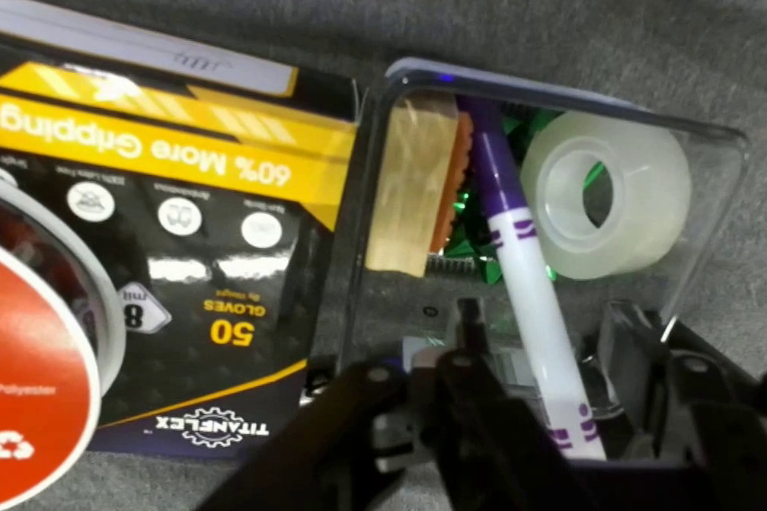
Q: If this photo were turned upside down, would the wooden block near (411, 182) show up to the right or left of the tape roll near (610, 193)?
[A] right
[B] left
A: A
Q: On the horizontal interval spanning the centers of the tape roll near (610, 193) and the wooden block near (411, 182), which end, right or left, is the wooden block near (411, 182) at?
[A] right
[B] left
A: B
